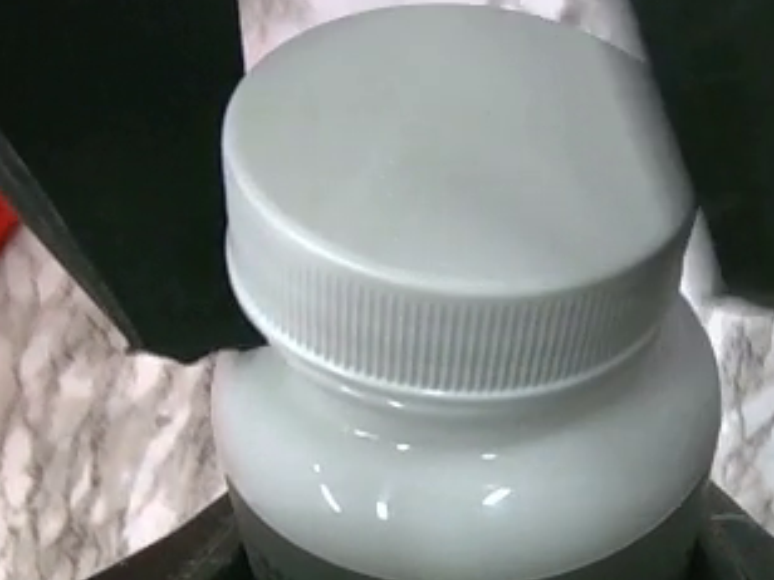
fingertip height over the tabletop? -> 7.0 inches.
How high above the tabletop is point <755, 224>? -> 10.3 inches.
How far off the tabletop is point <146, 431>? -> 0.0 inches.
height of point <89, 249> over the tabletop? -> 10.2 inches.
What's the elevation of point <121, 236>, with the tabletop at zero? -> 10.1 inches.
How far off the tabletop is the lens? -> 12.5 inches.
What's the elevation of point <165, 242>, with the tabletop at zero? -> 10.0 inches.
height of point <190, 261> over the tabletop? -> 9.9 inches.
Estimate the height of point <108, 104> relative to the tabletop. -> 10.3 inches.
